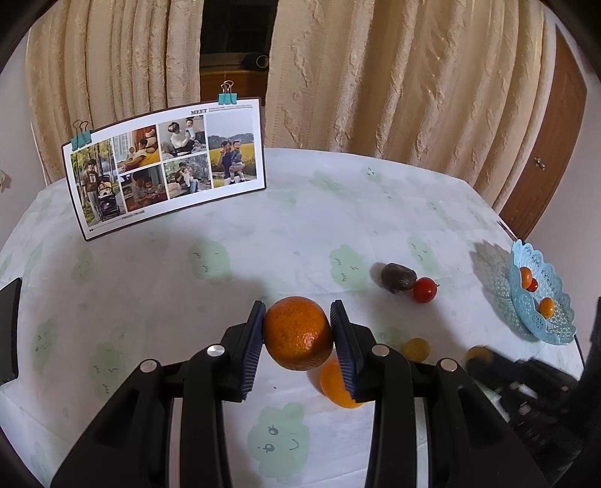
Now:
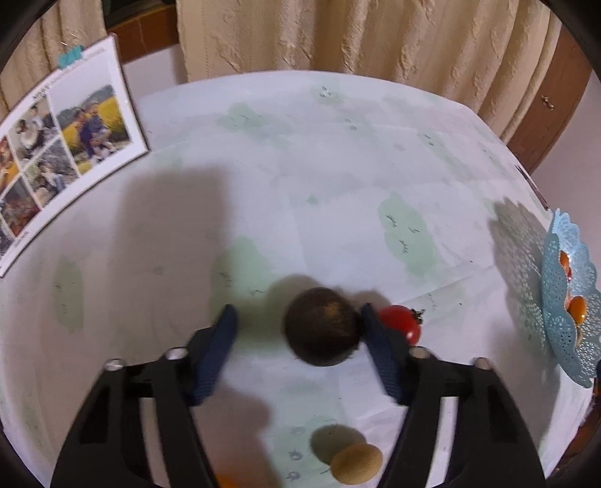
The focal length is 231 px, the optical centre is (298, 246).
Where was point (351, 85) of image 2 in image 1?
[386, 167]
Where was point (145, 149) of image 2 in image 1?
[263, 186]
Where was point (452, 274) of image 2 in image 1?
[447, 273]
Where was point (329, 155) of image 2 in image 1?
[379, 212]
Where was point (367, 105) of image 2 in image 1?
[396, 183]
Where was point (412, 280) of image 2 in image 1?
[426, 272]
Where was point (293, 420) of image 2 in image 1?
[380, 328]
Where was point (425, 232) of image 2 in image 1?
[431, 253]
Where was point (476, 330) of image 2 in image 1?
[464, 301]
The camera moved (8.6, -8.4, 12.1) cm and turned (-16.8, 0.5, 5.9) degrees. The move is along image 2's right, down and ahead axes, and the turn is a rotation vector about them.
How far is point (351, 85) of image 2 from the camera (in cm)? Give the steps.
In image 1: (386, 167)
Lens distortion: too large to triangulate
Depth by eye ≈ 25.8 cm
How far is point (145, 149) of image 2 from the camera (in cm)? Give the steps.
In image 1: (263, 186)
Lens distortion: too large to triangulate
Depth by eye ≈ 18.1 cm
